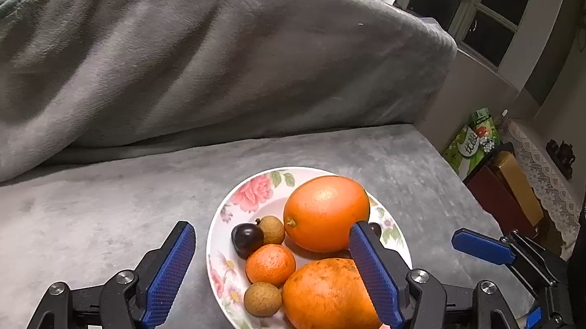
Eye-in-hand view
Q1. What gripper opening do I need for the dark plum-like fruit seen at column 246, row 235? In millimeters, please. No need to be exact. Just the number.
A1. 23

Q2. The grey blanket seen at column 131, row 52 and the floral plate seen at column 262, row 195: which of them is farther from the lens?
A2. floral plate

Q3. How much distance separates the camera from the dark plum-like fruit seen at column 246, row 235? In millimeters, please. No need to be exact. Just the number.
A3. 179

